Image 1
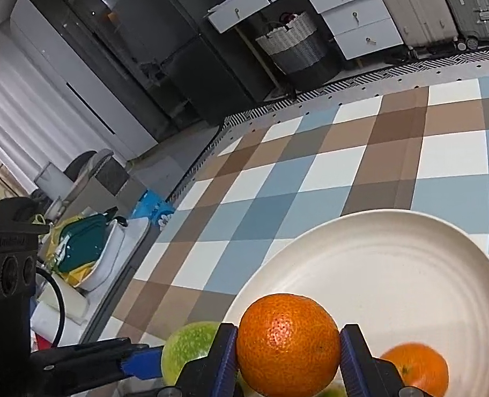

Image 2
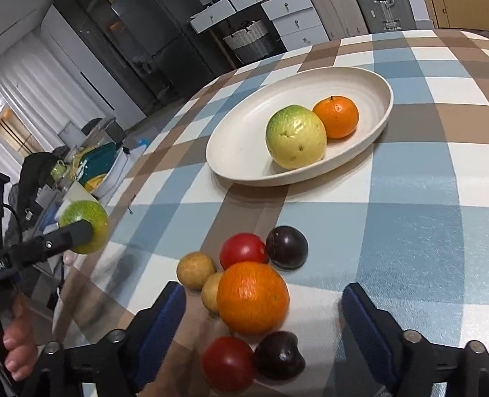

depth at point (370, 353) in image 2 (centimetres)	6.8
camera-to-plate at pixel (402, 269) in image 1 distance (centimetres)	19.6
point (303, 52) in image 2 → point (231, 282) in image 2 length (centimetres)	49.2
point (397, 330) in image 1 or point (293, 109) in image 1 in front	point (397, 330) in image 1
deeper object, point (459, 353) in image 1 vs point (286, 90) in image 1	point (286, 90) in image 1
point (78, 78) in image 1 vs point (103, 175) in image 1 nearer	point (103, 175) in image 1
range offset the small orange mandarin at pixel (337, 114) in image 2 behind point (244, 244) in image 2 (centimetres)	3.2
